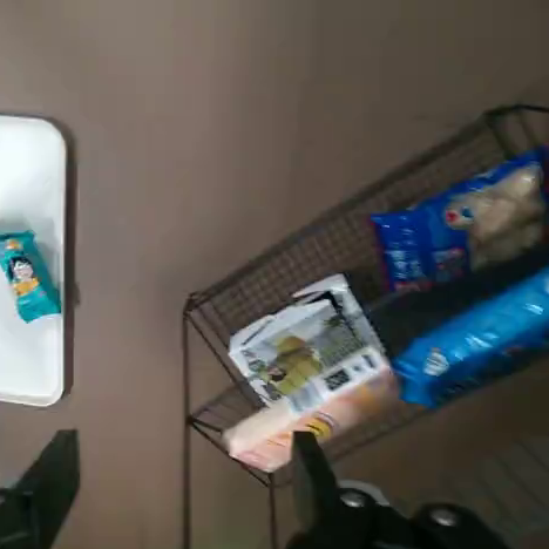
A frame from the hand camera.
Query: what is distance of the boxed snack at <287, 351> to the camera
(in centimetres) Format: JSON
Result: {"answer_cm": 52}
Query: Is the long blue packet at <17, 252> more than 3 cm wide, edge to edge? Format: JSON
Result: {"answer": true}
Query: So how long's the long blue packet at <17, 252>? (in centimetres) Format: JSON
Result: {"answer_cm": 11}
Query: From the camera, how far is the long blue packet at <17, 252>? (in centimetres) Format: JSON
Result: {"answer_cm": 55}
